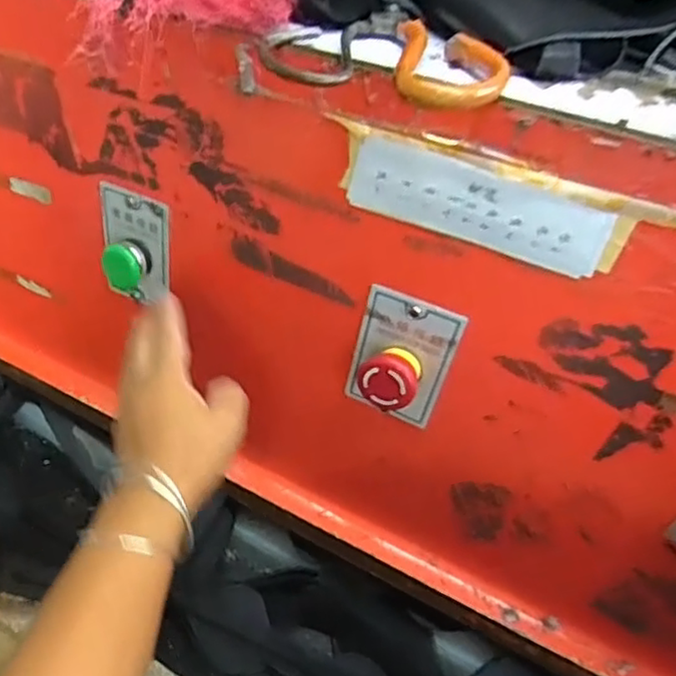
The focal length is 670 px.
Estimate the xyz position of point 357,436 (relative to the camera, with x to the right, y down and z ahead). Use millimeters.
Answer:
(10, 79, 510)

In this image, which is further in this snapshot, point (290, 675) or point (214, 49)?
point (290, 675)

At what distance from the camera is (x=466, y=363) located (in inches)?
17.30

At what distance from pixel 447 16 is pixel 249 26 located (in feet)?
0.356

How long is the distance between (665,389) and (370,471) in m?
0.205

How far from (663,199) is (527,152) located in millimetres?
62

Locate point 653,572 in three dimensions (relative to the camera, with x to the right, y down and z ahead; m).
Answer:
(0.193, 0.155, 0.454)

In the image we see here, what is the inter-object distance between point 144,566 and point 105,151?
0.289 meters

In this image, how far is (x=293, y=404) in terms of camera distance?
0.516m

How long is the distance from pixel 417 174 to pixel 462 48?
0.063 meters

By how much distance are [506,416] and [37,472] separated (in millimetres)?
455

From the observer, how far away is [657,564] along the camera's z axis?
0.449 metres

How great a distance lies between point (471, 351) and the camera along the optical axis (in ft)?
1.426

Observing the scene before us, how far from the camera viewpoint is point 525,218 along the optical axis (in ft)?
1.249

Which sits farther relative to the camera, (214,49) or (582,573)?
(582,573)

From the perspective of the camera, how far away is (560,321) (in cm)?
40.2

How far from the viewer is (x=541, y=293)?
39.8 centimetres

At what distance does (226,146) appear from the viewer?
1.419 feet

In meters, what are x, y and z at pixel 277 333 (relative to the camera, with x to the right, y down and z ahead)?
(-0.049, 0.002, 0.494)

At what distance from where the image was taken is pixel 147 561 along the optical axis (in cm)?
34.8
